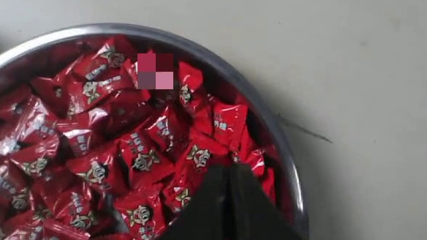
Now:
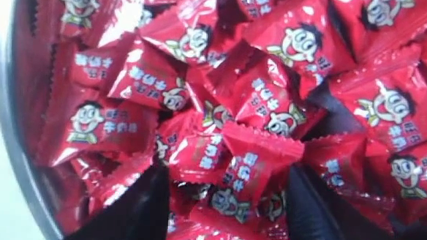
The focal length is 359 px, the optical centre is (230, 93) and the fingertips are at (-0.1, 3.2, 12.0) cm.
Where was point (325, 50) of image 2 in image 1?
[108, 178]
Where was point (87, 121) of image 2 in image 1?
out of view
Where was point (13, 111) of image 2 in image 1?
out of view
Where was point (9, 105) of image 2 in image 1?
out of view
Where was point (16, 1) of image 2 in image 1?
out of view
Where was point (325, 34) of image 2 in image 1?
[110, 170]
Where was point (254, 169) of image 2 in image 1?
out of view
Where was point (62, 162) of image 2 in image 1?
out of view
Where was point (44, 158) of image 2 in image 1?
out of view
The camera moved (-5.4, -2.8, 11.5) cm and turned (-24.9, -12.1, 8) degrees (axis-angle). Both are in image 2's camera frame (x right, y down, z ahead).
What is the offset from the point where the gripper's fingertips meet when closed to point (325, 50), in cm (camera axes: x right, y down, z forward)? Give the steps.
Match in image 1: (108, 178)
Lens distortion: small
Corrected for the turn = (108, 178) rotated by (24.9, 12.1, -8) degrees = (191, 29)
Disparity in x = 191 − 325 = -134 px
Pixels from centre = 191 − 230 = -39 px
Depth = (focal length × move right − pixels from centre × move ahead) ÷ disparity = (359 × (-5.4) − (-39) × 11.5) ÷ (-134) = (-1938.6 − (-448.5)) ÷ (-134) = -1490.1 ÷ (-134) = 11.1 cm
Right of the camera = (x − centre x) × depth ÷ focal length = (325 − 230) × 11.1 ÷ 359 = 2.9 cm
Down from the camera = (y − centre y) × depth ÷ focal length = (50 − 93) × 11.1 ÷ 359 = -1.3 cm
Offset = (right, down, depth) − fingertips = (2.9, -1.3, 11.1) − (-0.1, 3.2, 12.0) = (3.0, -4.5, -0.9) cm
If I closed now, would that point be between the fingertips? no
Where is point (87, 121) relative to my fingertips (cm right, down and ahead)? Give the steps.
Match in image 1: out of view, so can't triangulate
Depth ≈ 13.5 cm
Right of the camera = (x − centre x) × depth ÷ focal length = (87 − 230) × 13.5 ÷ 359 = -5.4 cm
Down from the camera = (y − centre y) × depth ÷ focal length = (121 − 93) × 13.5 ÷ 359 = 1.1 cm
Offset = (right, down, depth) − fingertips = (-5.4, 1.1, 13.5) − (-0.1, 3.2, 12.0) = (-5.3, -2.1, 1.5) cm
If I closed now, would that point be between the fingertips? no
